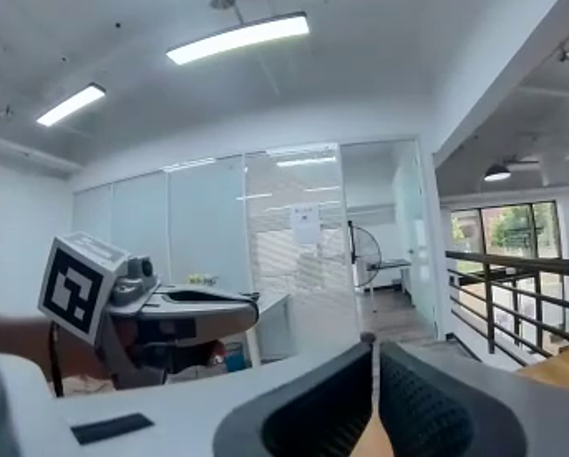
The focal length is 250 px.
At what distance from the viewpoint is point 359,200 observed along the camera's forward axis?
4888 millimetres

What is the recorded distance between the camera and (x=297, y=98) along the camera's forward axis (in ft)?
9.128

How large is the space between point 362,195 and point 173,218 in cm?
341.4

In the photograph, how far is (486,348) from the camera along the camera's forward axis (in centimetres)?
155.7

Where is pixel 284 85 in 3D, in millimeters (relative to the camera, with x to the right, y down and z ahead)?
(-87, -1688, 2837)

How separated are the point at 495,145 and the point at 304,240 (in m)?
4.689

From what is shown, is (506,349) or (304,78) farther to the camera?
(304,78)

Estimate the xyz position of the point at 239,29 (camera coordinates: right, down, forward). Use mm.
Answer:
(-426, -1406, 1610)

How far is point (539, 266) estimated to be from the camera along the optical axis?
871 millimetres

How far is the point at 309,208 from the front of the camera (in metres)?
2.651

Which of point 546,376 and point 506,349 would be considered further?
point 506,349

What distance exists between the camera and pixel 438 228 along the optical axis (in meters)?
2.198

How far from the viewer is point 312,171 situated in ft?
8.766

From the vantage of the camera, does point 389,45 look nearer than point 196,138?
Yes

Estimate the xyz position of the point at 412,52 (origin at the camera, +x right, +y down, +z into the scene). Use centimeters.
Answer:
(135.0, -214.7, 232.6)

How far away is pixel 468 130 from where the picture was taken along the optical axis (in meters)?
1.667

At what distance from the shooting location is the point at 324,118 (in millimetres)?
2682

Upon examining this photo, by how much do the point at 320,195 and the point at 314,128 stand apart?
0.767 m

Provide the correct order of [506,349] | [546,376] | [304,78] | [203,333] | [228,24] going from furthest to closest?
1. [304,78]
2. [228,24]
3. [506,349]
4. [546,376]
5. [203,333]

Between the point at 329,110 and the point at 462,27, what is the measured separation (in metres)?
1.631

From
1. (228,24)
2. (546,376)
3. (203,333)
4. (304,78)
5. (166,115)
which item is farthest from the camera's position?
(166,115)

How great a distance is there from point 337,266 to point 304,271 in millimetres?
350

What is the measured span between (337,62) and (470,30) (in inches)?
68.41
